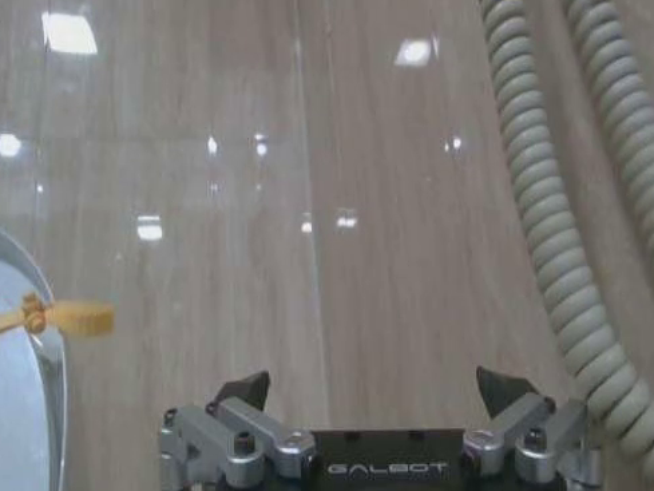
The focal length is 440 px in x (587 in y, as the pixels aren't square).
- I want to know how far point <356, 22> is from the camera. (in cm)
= 51.6
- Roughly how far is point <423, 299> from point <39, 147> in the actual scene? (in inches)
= 29.3
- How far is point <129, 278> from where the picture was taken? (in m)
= 0.758
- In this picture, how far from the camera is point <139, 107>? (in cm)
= 83.6
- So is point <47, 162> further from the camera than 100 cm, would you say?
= No
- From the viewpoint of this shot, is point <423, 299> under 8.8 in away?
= No
